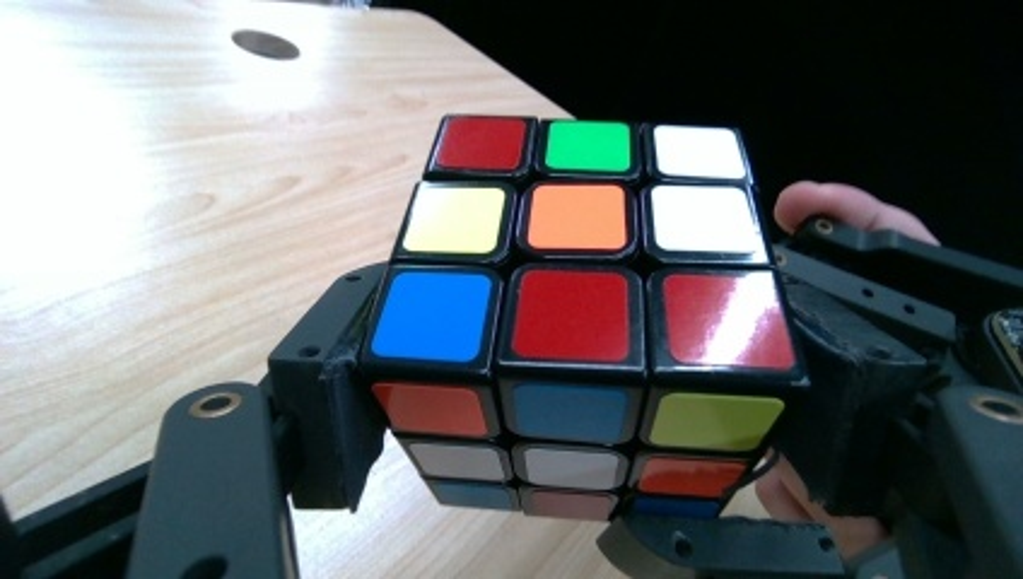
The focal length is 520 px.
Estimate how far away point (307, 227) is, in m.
0.274
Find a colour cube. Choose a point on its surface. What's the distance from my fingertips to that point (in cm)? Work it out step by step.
Where the fingertips would meet: pixel (558, 319), depth ~ 11.2 cm
Colour cube: pixel (580, 363), depth ~ 6.5 cm
Forward = object depth - fingertip depth = 6.5 - 11.2 = -4.7 cm
Right of the fingertips ~ -0.2 cm
Down from the fingertips ~ 0.3 cm
Distance = sqrt(forward**2 + right**2 + down**2) = sqrt((-4.7)**2 + (-0.2)**2 + 0.3**2) = 4.7 cm
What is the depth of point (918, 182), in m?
0.897
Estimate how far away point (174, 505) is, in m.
0.053
